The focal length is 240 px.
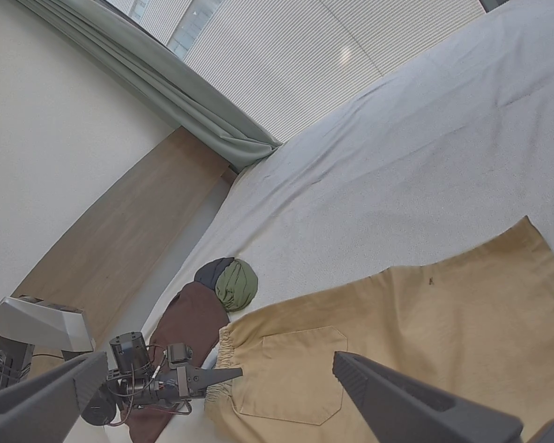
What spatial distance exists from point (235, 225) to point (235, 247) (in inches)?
6.66

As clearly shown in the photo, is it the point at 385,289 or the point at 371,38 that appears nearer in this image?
the point at 385,289

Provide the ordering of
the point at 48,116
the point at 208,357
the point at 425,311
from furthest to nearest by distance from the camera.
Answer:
the point at 48,116 > the point at 208,357 > the point at 425,311

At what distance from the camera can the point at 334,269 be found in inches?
16.31

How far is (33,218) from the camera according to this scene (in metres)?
0.666

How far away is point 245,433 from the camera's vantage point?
9.35 inches

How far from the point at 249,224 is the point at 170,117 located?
0.933 m

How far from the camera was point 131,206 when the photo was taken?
0.969 m

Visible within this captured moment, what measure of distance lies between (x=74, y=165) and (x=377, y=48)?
150.9 centimetres

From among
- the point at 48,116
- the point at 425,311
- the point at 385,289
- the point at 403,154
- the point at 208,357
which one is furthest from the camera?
the point at 48,116

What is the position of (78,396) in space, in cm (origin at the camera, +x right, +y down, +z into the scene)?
(-6.4, 6.1, 5.2)

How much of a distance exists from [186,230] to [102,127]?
28.63 inches

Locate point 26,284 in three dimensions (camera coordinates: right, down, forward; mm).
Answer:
(-889, 227, 562)

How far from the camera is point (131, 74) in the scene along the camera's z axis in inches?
43.09

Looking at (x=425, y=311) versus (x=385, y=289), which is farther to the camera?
(x=385, y=289)

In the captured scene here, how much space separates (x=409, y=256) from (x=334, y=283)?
0.123 meters

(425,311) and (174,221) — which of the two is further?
(174,221)

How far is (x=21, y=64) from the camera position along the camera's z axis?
73.6cm

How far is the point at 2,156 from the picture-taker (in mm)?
614

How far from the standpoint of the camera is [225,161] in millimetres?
1487

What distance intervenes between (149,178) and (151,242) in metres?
0.332

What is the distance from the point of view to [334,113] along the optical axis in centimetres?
104.8

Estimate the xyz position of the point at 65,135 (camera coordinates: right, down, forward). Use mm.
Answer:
(-1004, -450, 863)
